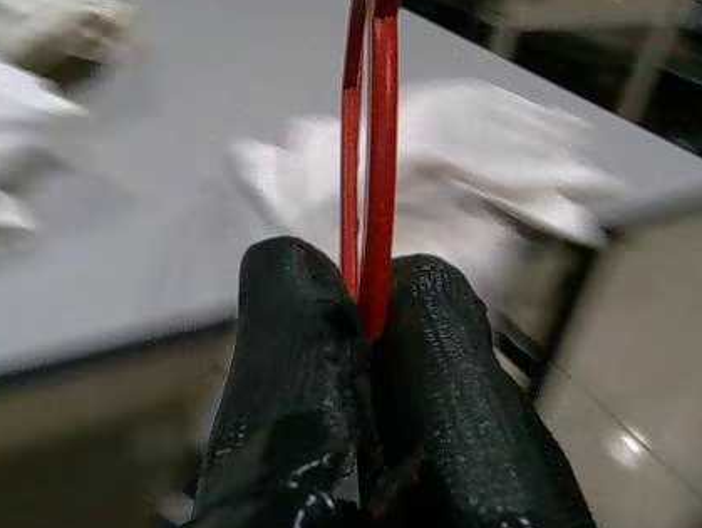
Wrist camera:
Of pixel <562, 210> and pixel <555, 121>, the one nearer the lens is pixel <562, 210>.
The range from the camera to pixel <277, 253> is 8.5 cm.
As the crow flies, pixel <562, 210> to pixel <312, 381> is 33.6 cm.
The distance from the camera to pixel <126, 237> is 31.9 cm.
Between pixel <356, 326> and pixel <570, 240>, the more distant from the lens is pixel <570, 240>.
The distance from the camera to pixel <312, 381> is 6.4 cm.
